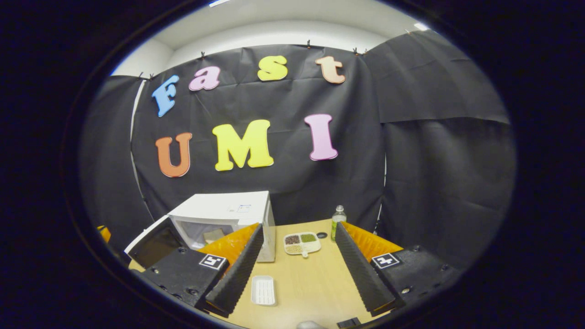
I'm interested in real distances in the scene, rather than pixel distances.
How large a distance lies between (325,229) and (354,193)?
0.361m

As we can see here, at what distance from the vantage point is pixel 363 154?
2.814 feet

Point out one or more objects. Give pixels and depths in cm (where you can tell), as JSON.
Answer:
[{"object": "green bottle", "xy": [338, 219]}, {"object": "microwave", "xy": [228, 212], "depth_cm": 46.5}, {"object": "sandwich", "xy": [212, 235], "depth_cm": 50.0}]

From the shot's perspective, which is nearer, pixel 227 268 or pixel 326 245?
pixel 227 268

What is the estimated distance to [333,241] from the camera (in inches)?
22.69

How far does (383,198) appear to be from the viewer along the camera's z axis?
0.912 metres

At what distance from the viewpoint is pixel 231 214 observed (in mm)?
453

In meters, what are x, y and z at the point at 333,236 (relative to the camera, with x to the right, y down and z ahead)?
(0.177, 0.349, 0.575)

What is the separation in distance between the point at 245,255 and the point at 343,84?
1.051 m

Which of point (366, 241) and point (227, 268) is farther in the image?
point (366, 241)

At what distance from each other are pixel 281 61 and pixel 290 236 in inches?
47.22

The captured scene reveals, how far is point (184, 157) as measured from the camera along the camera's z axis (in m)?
0.734

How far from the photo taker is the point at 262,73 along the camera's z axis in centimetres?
73.2

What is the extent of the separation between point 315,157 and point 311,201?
308mm

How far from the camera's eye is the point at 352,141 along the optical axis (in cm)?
85.3

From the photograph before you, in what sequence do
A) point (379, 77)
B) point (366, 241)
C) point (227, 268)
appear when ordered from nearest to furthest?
point (227, 268), point (366, 241), point (379, 77)

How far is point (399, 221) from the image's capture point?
2.375 feet

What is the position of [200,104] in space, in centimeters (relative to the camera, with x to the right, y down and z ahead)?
(-59.5, -46.0, 70.3)
